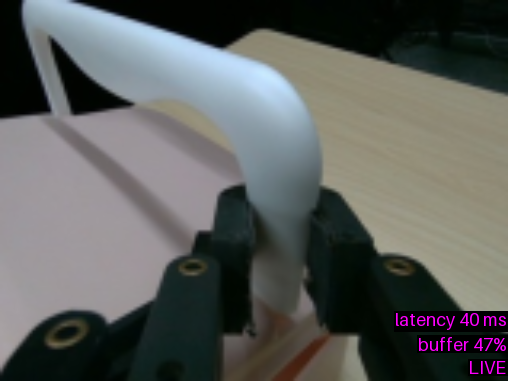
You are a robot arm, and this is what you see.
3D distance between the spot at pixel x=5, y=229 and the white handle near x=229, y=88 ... 11.3 centimetres
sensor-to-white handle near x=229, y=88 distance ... 8.2 centimetres
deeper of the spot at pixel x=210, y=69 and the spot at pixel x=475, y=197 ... the spot at pixel x=475, y=197
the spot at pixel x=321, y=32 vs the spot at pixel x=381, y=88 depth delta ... 105.4 centimetres
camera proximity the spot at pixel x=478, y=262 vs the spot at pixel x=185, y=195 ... the spot at pixel x=185, y=195
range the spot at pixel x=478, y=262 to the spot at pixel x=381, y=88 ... 28.1 centimetres
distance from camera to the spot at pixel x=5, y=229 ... 13.3 centimetres
